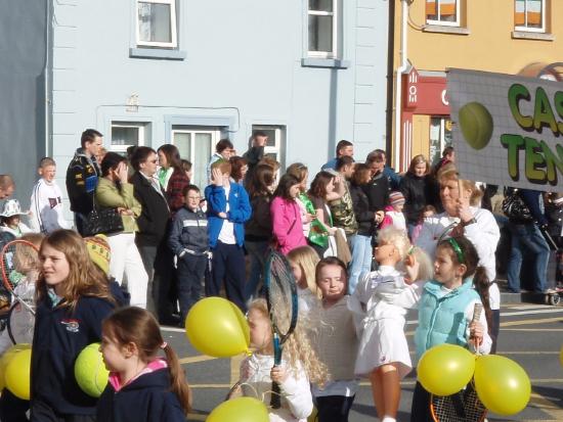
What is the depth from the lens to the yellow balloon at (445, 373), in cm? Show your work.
Opposite edges: (416, 369), (474, 369)
True size across the view ≈ 31.7 cm
Apparent size = 474 - 416 = 58 px
Focal length ≈ 1360 px
Distance from the camera = focal length · true size / apparent size = 1360 · 31.7 / 58 = 743.3 cm
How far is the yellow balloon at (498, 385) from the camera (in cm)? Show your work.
Opposite edges: (502, 355), (502, 415)
True size across the view ≈ 31.9 cm
Apparent size = 415 - 355 = 60 px
Distance from the camera = focal length · true size / apparent size = 1360 · 31.9 / 60 = 723.1 cm
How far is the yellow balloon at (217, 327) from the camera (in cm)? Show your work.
Opposite edges: (184, 327), (248, 327)
True size across the view ≈ 30.8 cm
Apparent size = 248 - 184 = 64 px
Distance from the camera = focal length · true size / apparent size = 1360 · 30.8 / 64 = 654.5 cm
